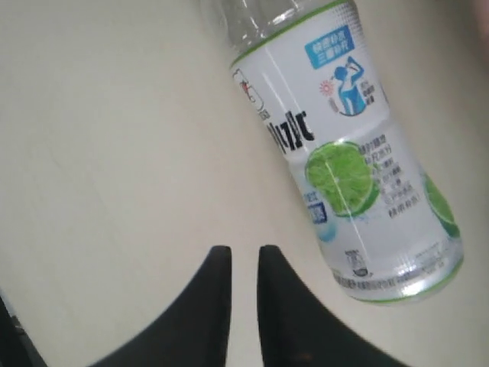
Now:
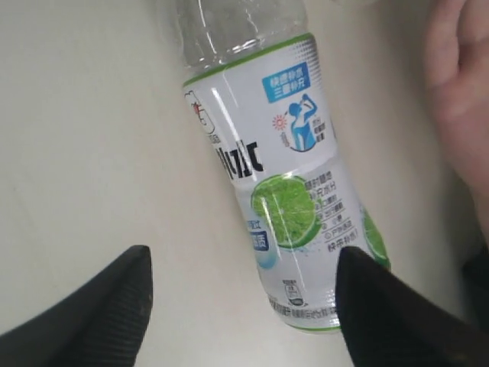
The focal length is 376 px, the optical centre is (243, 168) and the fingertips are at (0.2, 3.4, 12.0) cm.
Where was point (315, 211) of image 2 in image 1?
[371, 176]
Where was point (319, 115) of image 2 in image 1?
[367, 77]
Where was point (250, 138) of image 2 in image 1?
[298, 107]
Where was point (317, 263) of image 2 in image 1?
[379, 230]
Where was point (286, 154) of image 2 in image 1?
[336, 119]
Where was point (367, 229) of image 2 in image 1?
[429, 192]
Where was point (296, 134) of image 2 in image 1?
[344, 98]
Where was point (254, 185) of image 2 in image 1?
[307, 156]
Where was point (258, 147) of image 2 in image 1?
[307, 116]
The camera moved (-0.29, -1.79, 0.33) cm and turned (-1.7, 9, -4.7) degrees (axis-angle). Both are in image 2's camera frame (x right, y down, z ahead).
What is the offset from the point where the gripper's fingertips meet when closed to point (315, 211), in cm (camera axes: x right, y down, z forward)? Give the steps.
Match in image 1: (371, 176)
Lens distortion: small
Corrected for the turn = (371, 176) rotated by (1.7, -9, 4.7) degrees = (307, 172)
Parallax in y = 172 − 211 = -39 px
Pixels from centre = 172 − 168 = 4 px
Depth = (focal length × move down − pixels from centre × move ahead) / parallax = (376 × (-1.79) − 4 × 0.33) / (-39) = (-673.04 − 1.32) / (-39) = -674.36 / (-39) = 17.3 cm
Right of the camera = (x − centre x) × depth / focal length = (315 − 243) × 17.3 / 376 = 3.3 cm
Down from the camera = (y − centre y) × depth / focal length = (211 − 168) × 17.3 / 376 = 2.0 cm
From the fingertips = (right, down, depth) − fingertips = (3.3, 2.0, 17.3) − (0.2, 3.4, 12.0) = (3.1, -1.4, 5.3) cm
Between the fingers? no
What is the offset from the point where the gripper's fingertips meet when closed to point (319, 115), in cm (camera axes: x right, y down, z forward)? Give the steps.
Match in image 1: (367, 77)
Lens distortion: small
Corrected for the turn = (367, 77) rotated by (1.7, -9, 4.7) degrees = (312, 77)
Parallax in y = 77 − 115 = -38 px
Pixels from centre = 77 − 168 = -91 px
Depth = (focal length × move down − pixels from centre × move ahead) / parallax = (376 × (-1.79) − (-91) × 0.33) / (-38) = (-673.04 − (-30.03)) / (-38) = -643.01 / (-38) = 16.9 cm
Right of the camera = (x − centre x) × depth / focal length = (319 − 243) × 16.9 / 376 = 3.4 cm
Down from the camera = (y − centre y) × depth / focal length = (115 − 168) × 16.9 / 376 = -2.4 cm
From the fingertips = (right, down, depth) − fingertips = (3.4, -2.4, 16.9) − (0.2, 3.4, 12.0) = (3.2, -5.8, 4.9) cm
Between the fingers? no
